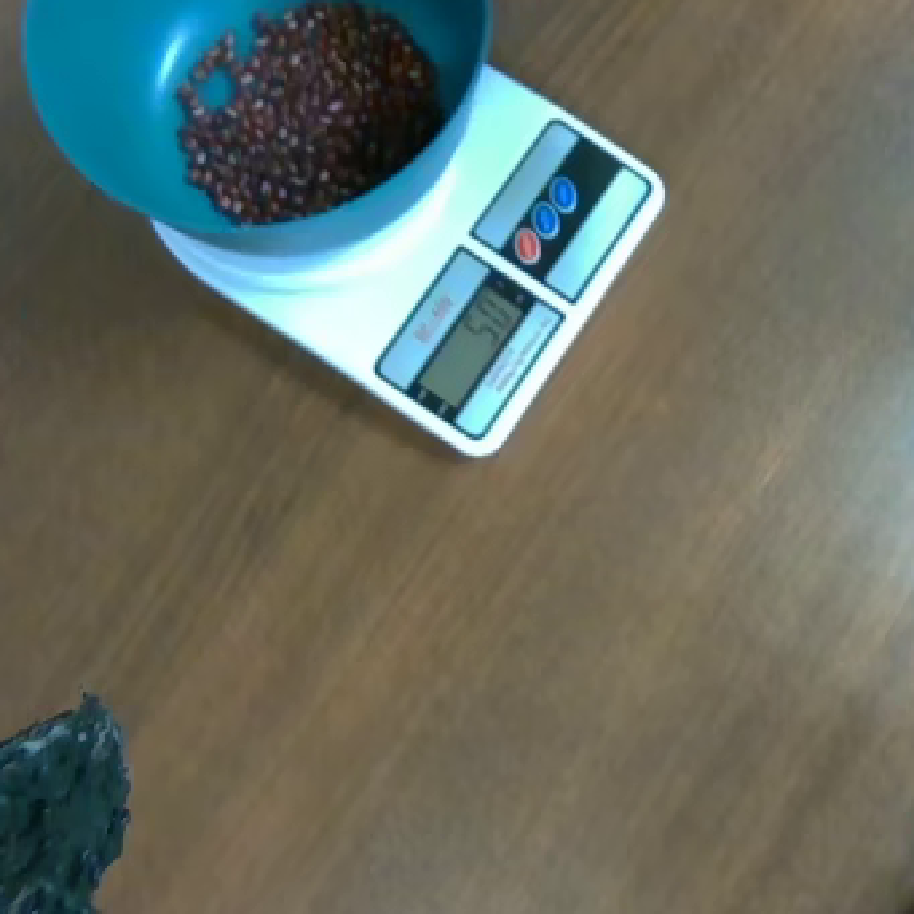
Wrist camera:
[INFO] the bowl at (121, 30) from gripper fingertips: 37 centimetres
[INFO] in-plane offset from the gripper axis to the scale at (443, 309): left by 4 centimetres and down by 4 centimetres
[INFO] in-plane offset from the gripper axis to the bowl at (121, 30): left by 17 centimetres and up by 7 centimetres
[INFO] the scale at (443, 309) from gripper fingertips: 30 centimetres
